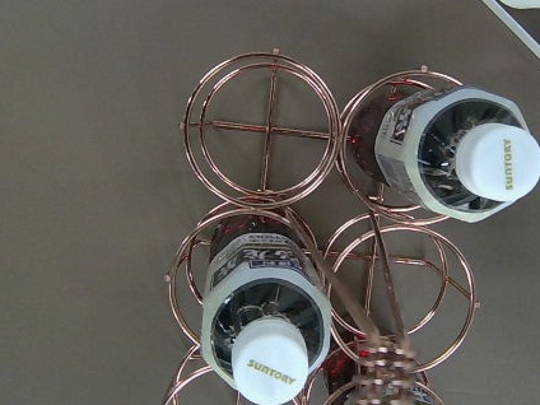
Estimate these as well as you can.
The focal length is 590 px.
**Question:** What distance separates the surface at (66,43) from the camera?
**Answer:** 43.7 cm

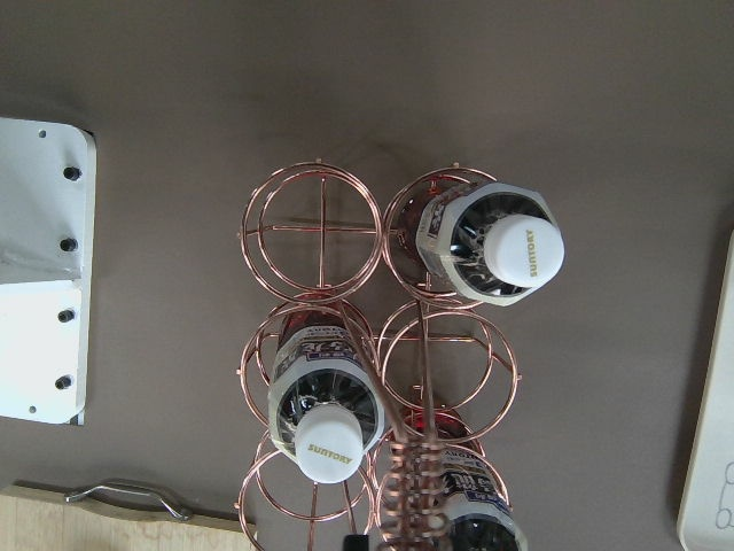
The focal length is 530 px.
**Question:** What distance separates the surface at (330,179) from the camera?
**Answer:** 43.9 cm

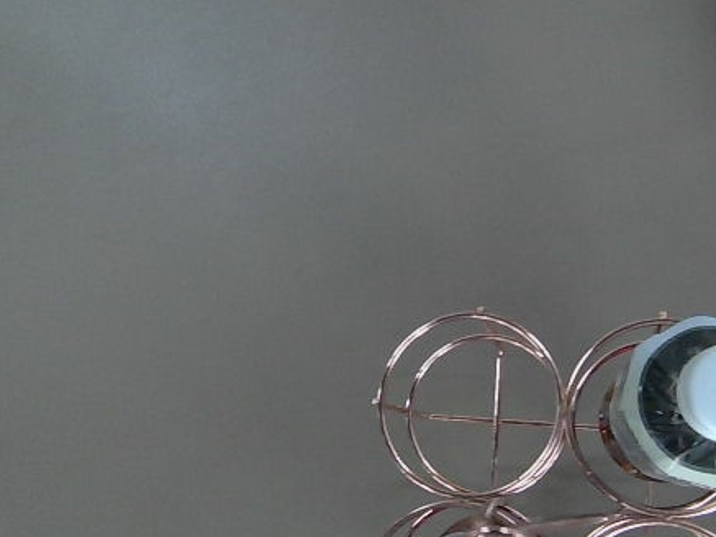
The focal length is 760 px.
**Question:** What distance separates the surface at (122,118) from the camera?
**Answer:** 61.2 cm

